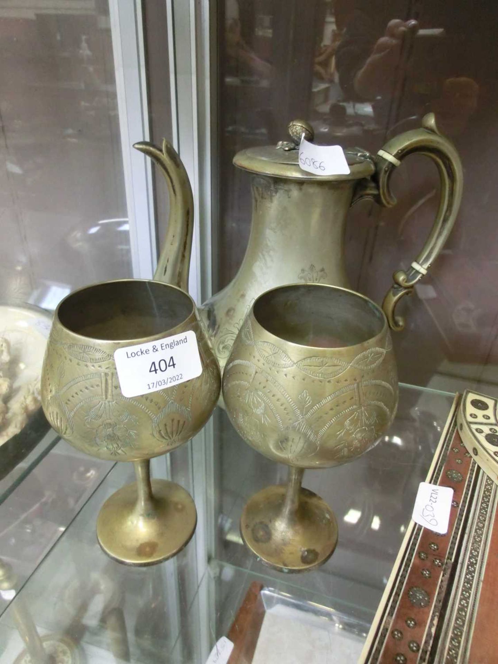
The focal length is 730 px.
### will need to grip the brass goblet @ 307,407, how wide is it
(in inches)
~4 inches

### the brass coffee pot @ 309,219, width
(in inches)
~8 inches

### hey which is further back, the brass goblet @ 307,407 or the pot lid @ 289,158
the pot lid

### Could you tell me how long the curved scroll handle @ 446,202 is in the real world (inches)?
~6 inches

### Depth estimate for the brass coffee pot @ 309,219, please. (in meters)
~0.47 meters

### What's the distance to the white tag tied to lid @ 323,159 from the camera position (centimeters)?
~45 centimeters

